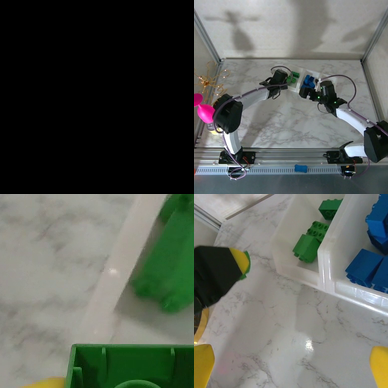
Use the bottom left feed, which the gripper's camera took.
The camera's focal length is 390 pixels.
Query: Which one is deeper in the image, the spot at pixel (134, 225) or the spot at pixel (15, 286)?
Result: spot at pixel (15, 286)
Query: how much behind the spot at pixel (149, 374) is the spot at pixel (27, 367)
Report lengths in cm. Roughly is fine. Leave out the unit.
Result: 11
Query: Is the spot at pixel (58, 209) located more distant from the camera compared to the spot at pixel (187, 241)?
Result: Yep.
